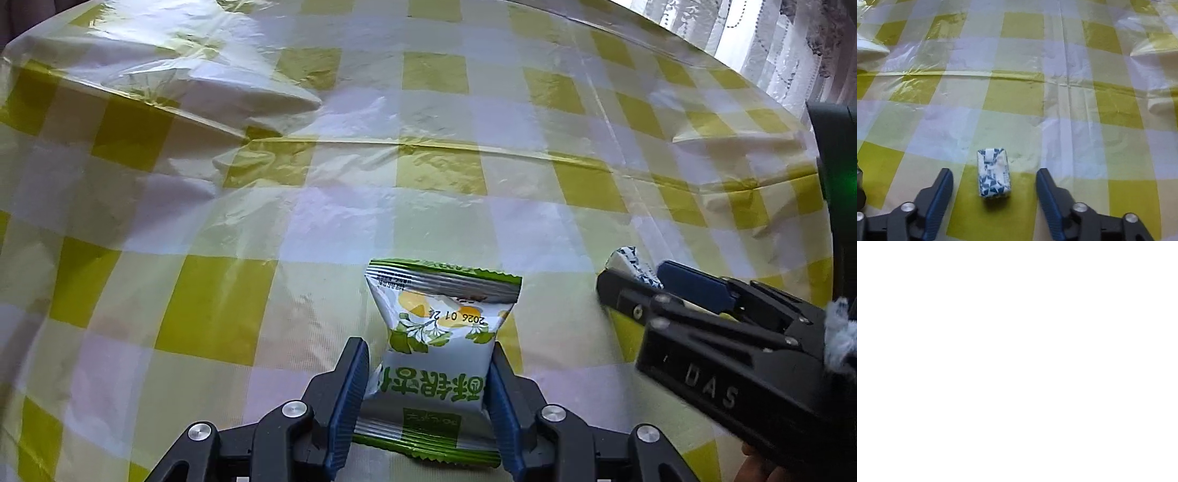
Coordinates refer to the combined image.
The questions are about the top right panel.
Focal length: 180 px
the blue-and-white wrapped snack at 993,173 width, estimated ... 2.0 centimeters
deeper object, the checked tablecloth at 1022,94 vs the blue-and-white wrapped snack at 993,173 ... the checked tablecloth
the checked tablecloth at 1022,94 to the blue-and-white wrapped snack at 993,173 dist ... 8.9 centimeters
